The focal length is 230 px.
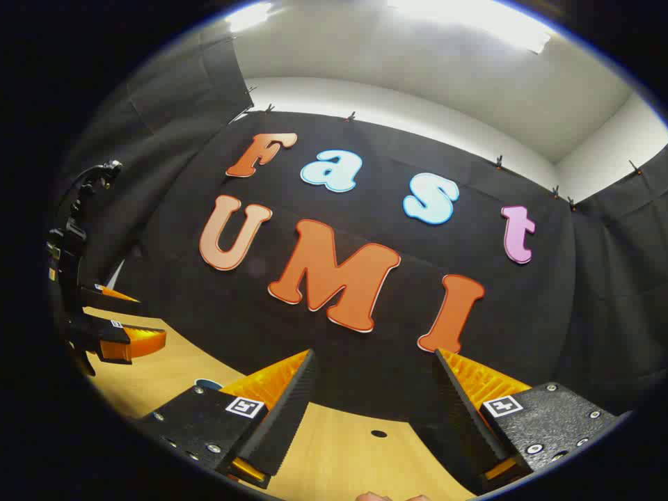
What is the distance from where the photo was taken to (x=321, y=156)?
0.843 metres

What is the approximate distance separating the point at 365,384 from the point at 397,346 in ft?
0.531

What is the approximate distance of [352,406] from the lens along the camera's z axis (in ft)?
1.694

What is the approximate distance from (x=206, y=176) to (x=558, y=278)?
1552 millimetres

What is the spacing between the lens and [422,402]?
48.3 centimetres

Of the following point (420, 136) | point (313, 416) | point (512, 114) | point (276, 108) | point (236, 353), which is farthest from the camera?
point (512, 114)

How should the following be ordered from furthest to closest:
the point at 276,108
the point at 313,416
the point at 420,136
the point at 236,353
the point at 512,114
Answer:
1. the point at 512,114
2. the point at 276,108
3. the point at 420,136
4. the point at 236,353
5. the point at 313,416

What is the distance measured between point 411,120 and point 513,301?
88.08 inches

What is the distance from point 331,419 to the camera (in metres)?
0.487

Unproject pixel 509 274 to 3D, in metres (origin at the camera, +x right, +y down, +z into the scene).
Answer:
(0.562, 0.087, 0.556)

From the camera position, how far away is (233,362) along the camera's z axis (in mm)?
608

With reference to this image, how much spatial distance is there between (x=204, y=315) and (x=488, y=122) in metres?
3.485

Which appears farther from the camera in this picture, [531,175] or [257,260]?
[531,175]

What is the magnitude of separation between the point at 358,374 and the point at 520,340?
534 mm

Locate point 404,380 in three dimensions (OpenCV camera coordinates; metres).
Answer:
(0.184, 0.421, 0.513)

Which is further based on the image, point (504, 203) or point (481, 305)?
point (504, 203)

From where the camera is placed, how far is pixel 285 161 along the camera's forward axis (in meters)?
0.851

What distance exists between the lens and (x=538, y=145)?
1.699 metres

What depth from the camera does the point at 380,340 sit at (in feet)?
1.825

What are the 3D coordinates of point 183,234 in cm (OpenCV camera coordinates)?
(-63.5, -7.7, 77.6)

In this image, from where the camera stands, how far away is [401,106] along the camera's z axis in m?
1.964

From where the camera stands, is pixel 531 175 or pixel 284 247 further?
pixel 531 175

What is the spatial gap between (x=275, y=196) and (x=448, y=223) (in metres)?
0.611
